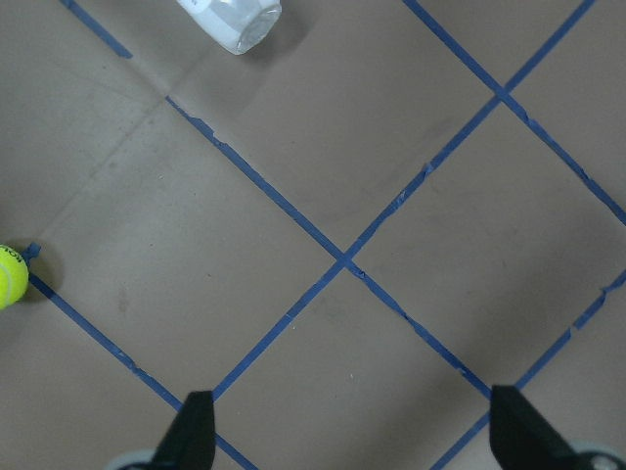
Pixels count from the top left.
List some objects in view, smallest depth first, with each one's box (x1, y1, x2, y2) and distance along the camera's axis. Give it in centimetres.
1. white plastic bottle: [177, 0, 282, 55], 40.2 cm
2. yellow tennis ball: [0, 245, 28, 310], 43.7 cm

